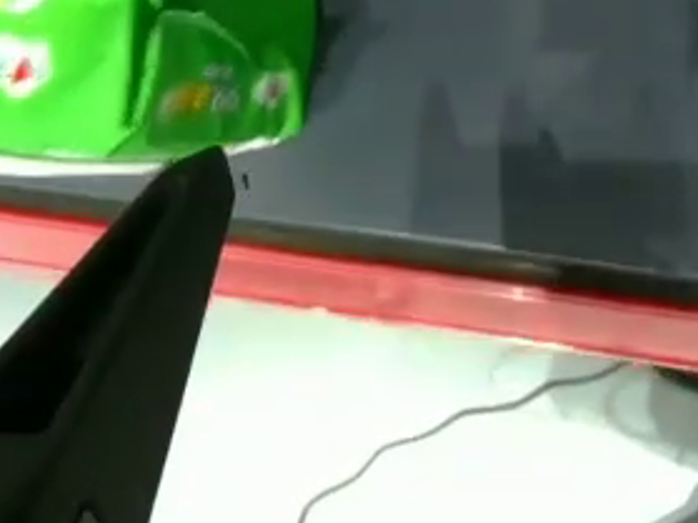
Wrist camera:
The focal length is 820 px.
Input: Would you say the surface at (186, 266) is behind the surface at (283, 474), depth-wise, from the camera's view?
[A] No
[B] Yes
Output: [A]
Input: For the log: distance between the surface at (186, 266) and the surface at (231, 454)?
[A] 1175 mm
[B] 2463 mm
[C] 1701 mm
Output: [A]
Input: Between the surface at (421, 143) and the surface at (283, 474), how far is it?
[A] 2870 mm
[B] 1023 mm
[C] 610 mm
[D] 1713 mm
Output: [B]
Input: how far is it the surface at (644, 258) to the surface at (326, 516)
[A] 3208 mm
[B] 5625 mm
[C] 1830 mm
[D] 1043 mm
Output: [D]
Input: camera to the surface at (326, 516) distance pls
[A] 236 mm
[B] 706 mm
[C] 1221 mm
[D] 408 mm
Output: [C]
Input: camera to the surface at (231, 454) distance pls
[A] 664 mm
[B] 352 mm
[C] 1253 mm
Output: [C]
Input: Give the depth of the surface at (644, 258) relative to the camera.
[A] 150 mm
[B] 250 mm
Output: [B]
